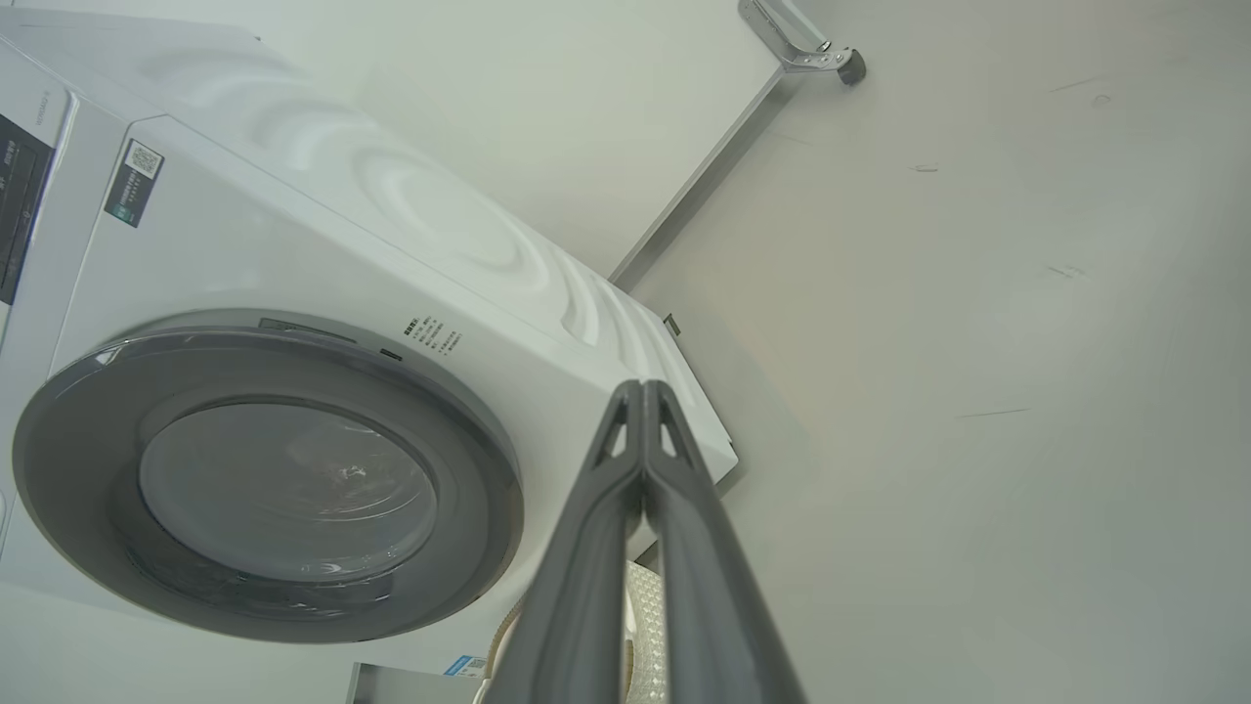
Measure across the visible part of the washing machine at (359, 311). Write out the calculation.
Real span: about 72.2 cm
Endpoints: (327, 646), (378, 126)
Span in pixels = sqrt((378 - 327)^2 + (646 - 126)^2) = 522 px
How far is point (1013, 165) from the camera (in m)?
0.56
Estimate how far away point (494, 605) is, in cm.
70.8
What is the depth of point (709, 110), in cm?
101.2
